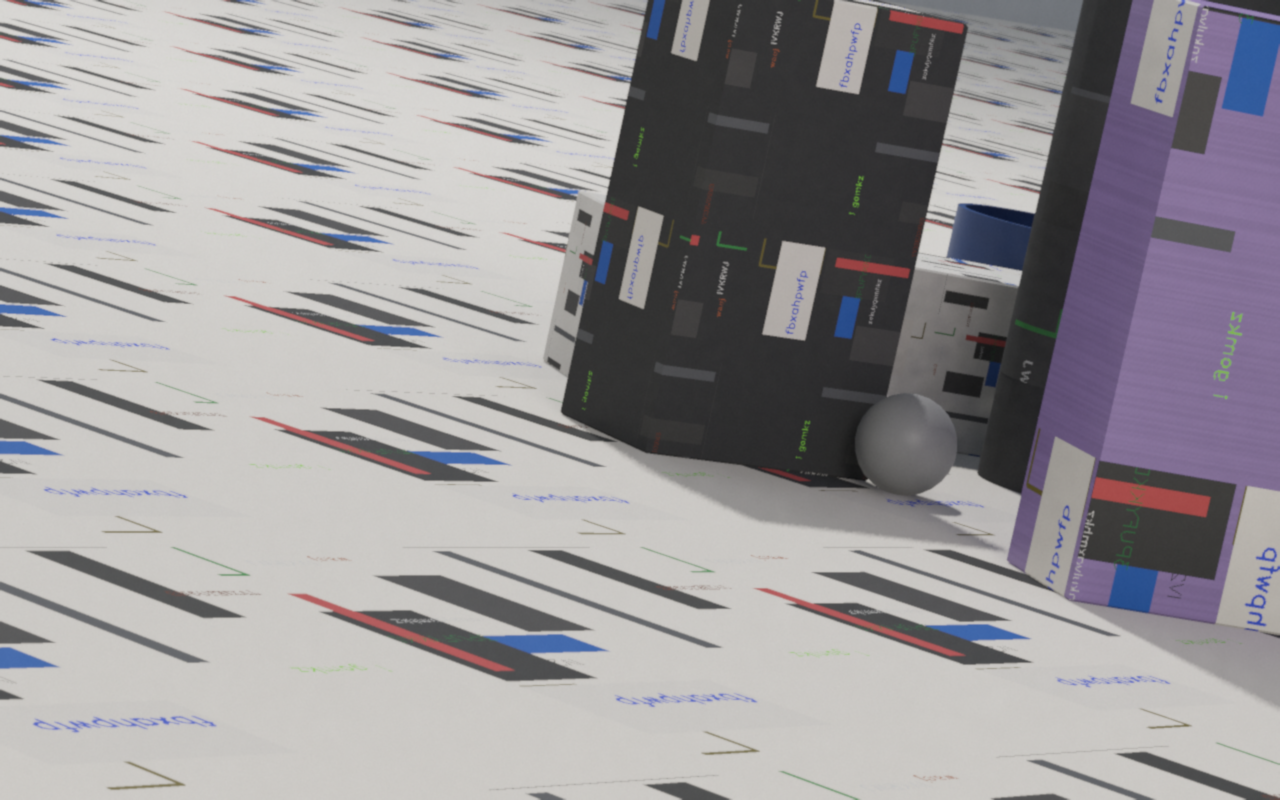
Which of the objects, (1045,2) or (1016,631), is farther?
(1045,2)

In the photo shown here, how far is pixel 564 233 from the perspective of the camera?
2352 mm

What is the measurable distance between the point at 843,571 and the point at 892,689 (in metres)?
0.187

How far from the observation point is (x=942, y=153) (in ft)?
11.628

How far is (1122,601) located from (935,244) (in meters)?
1.225

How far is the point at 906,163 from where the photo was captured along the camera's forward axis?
5.508 ft

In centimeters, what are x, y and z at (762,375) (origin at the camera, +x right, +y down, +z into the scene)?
(4.3, -0.9, 166.9)

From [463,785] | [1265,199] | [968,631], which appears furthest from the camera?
[1265,199]

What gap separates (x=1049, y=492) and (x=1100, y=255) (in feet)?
0.260

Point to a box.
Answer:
[762, 228]

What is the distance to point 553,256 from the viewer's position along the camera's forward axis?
7.329 feet

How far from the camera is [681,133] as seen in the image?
5.432 feet

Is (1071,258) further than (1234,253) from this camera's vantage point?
Yes

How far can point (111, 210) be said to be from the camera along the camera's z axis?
2037mm

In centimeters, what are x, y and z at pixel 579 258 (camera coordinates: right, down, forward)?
(-2.3, -5.4, 181.9)

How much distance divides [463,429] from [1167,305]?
0.253 m

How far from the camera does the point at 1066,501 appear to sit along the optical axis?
60.59 inches

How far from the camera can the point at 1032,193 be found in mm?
3327
